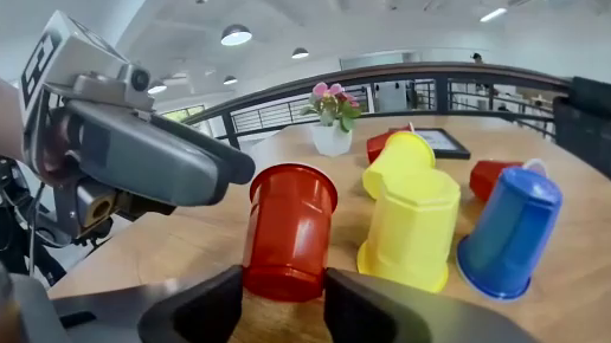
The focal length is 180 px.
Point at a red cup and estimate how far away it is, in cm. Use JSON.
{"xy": [295, 200], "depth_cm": 10.9}
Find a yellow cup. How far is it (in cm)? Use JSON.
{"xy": [405, 248], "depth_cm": 8.9}
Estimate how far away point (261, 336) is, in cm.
10.0
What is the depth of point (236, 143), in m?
1.266
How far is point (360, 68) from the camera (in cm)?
71.9
